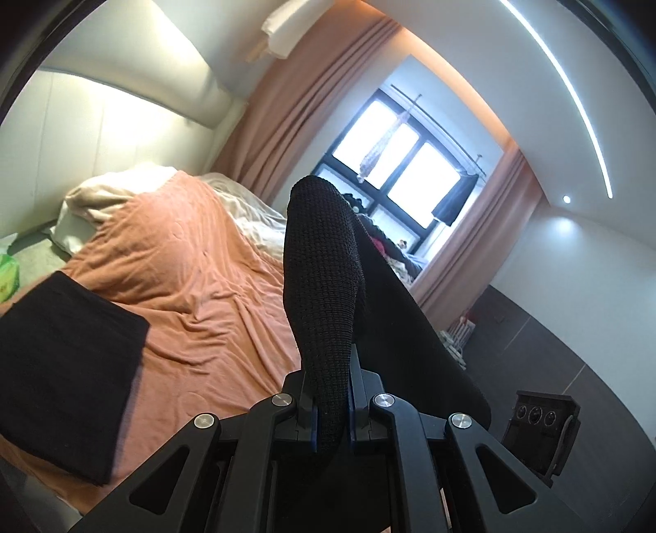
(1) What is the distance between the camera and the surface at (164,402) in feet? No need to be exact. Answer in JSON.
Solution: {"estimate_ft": 1}
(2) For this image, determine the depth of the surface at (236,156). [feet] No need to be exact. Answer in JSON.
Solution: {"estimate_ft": 5}
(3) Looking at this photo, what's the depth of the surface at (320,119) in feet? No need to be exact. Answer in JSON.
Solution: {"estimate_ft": 5}
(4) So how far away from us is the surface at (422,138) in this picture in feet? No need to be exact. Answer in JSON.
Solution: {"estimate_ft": 8}
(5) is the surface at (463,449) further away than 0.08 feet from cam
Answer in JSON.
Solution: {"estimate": true}
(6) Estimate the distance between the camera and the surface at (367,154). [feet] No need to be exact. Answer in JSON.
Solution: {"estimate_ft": 6}
